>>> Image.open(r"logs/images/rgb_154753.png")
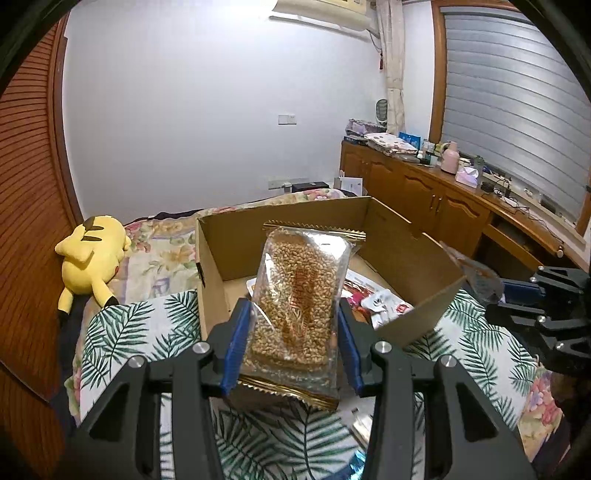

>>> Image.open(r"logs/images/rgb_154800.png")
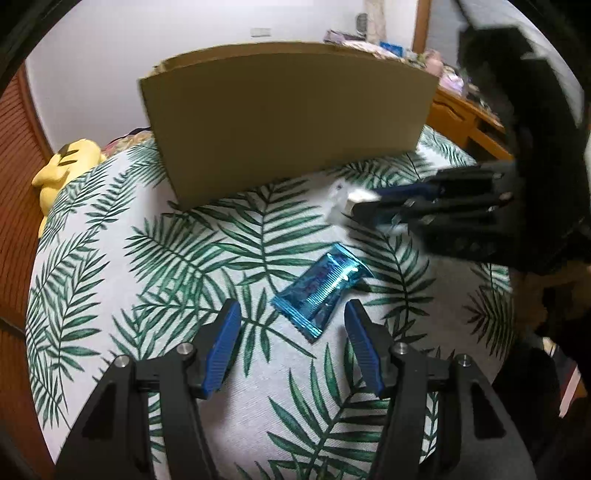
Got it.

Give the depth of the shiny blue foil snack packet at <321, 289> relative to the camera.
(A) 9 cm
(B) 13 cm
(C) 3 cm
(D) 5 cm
(B)
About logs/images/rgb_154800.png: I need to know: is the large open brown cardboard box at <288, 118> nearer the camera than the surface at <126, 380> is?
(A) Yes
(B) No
(B)
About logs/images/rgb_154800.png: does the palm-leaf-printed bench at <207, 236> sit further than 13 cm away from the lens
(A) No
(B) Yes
(B)
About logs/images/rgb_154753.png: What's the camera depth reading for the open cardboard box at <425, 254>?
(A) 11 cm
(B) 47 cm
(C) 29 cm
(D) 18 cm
(C)
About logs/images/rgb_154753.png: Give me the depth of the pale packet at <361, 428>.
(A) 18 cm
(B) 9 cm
(A)
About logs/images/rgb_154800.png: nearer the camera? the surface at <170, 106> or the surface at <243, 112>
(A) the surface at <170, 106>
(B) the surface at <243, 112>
(A)
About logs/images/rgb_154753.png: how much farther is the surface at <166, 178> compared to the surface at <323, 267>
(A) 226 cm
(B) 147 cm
(B)
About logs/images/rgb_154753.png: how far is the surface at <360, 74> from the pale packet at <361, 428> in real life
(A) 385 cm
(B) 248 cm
(B)
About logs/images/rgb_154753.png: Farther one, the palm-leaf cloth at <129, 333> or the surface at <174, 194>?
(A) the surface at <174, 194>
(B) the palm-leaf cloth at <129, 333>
(A)
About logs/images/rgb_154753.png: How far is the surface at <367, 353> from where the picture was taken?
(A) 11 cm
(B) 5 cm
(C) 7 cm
(C)
